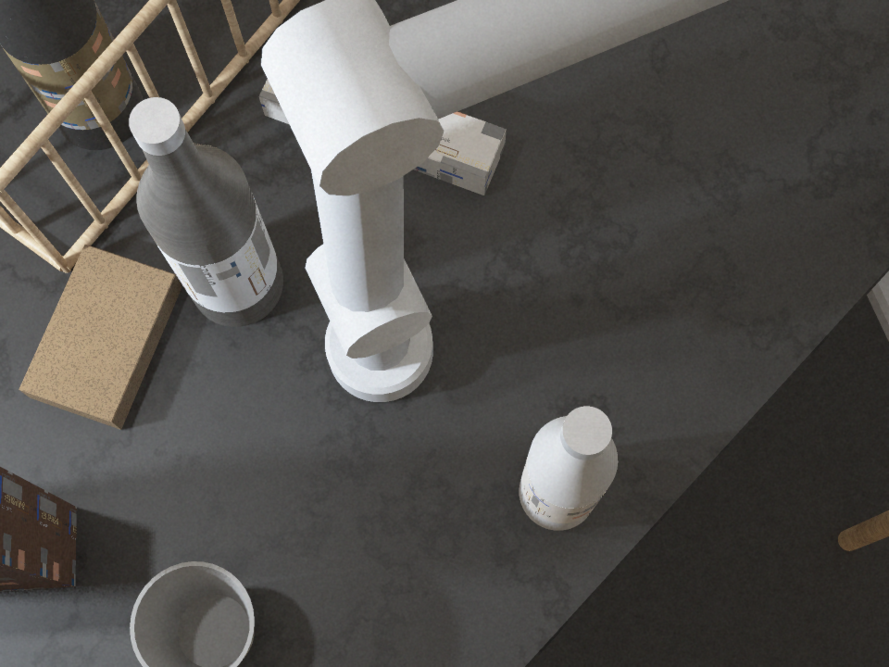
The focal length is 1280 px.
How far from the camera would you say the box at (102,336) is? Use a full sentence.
The camera sees the box at (102,336) at a depth of 39.4 in.

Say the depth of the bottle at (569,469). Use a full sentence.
The depth of the bottle at (569,469) is 32.2 in.

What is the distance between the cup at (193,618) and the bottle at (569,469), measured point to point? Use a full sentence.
The estimated distance from the bottle at (569,469) to the cup at (193,618) is 13.1 in.

